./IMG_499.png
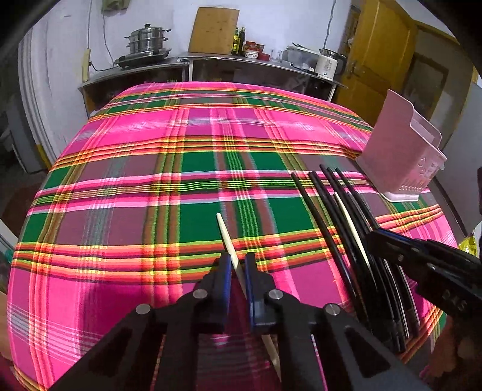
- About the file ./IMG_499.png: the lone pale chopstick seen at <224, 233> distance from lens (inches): 5.6
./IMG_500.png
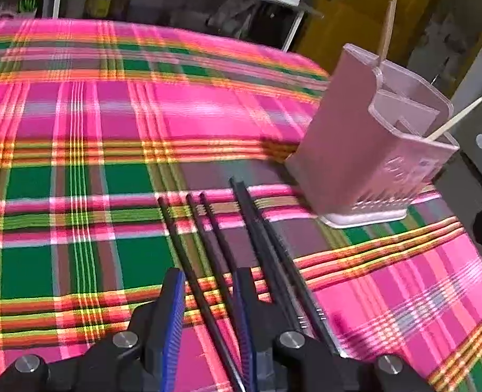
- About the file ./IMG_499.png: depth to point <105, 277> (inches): 4.1
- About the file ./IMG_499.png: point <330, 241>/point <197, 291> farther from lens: point <330, 241>
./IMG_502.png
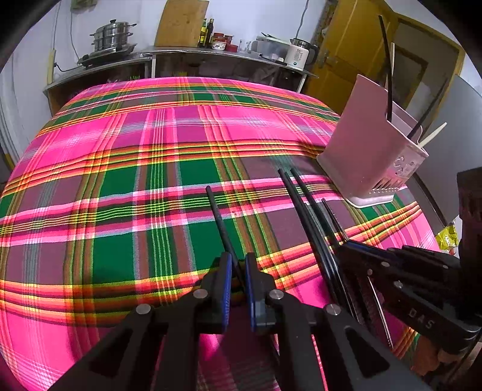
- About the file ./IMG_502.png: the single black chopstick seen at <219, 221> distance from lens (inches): 5.8
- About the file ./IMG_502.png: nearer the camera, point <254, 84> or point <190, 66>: point <254, 84>
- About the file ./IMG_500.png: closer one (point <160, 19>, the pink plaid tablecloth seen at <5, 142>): pink plaid tablecloth seen at <5, 142>
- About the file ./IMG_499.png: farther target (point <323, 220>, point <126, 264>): point <323, 220>
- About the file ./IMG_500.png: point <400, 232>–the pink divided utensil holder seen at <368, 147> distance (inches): 5.5
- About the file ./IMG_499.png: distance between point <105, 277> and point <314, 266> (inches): 6.4
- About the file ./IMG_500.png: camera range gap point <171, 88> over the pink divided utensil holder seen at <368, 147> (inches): 4.4
